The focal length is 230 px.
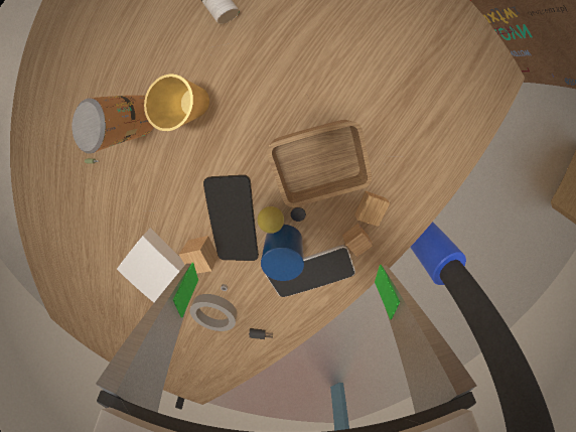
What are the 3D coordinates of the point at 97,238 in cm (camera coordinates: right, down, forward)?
(-43.9, 4.9, 38.6)

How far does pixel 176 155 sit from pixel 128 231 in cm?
20.4

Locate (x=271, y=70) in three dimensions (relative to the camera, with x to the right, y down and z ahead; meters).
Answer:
(-0.023, -0.191, 0.254)

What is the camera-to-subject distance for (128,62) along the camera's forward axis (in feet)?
0.768

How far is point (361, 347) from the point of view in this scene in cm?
186.8

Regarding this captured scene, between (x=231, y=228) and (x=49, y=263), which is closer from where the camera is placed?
(x=231, y=228)

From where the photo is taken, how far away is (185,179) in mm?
326

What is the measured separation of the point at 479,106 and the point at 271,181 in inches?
14.90

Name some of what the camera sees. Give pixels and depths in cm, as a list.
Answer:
- ball [270, 220]: 31.2 cm
- block [372, 208]: 31.7 cm
- cylinder [283, 254]: 30.2 cm
- coin [298, 213]: 34.6 cm
- cube [356, 240]: 33.0 cm
- cup [174, 102]: 25.3 cm

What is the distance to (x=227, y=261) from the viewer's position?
1.296 ft

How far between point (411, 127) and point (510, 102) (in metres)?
0.249

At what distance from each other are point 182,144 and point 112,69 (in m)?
0.200

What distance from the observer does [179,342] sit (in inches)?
21.75

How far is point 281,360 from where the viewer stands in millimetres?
1974

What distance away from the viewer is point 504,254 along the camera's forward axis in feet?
4.441

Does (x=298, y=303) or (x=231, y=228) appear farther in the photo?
(x=298, y=303)

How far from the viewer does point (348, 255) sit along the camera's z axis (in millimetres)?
373
